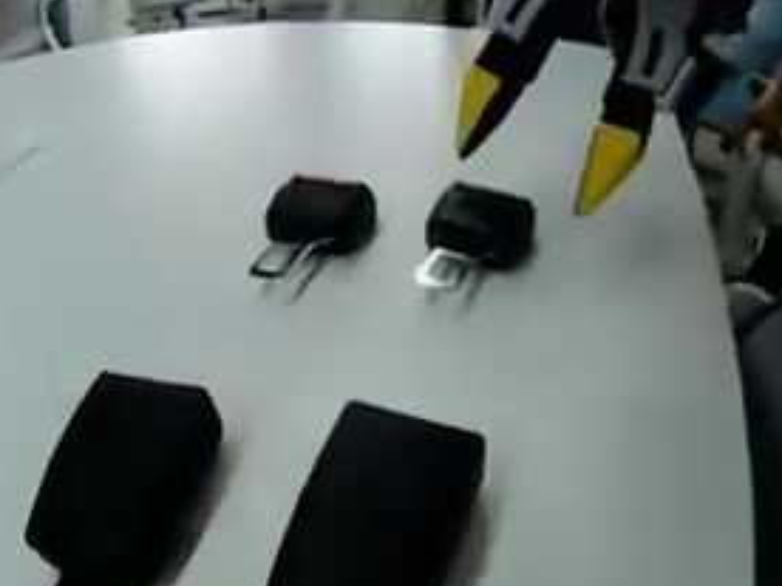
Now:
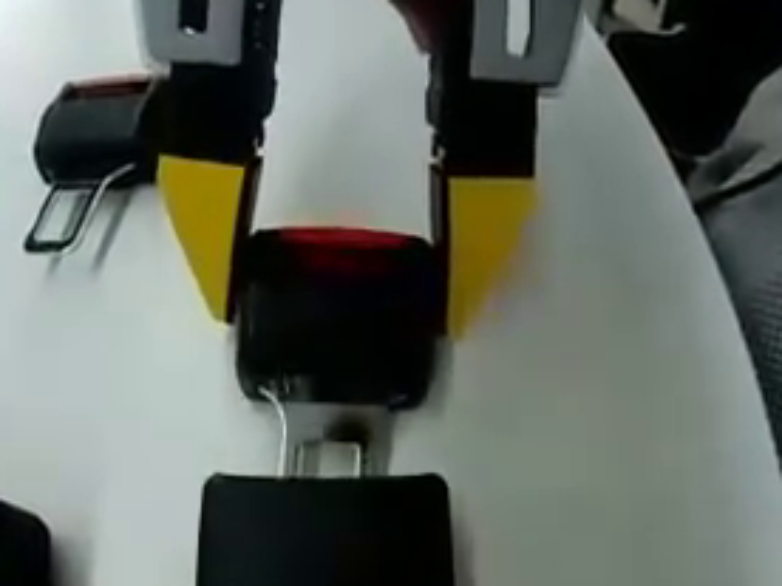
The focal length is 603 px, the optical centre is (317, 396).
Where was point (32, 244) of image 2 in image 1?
[255, 270]
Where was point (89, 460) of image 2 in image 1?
[261, 407]
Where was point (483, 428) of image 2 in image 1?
[531, 443]
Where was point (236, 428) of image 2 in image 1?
hidden
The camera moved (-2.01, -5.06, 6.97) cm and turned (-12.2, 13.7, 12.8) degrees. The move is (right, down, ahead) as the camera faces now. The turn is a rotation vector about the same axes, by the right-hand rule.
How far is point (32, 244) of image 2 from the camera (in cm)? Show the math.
Same point in image 1: (255, 270)
Lens distortion: too large to triangulate
Estimated depth ≈ 18.1 cm
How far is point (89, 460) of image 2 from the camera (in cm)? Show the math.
Same point in image 1: (261, 407)
Lens distortion: too large to triangulate
Estimated depth ≈ 15.2 cm
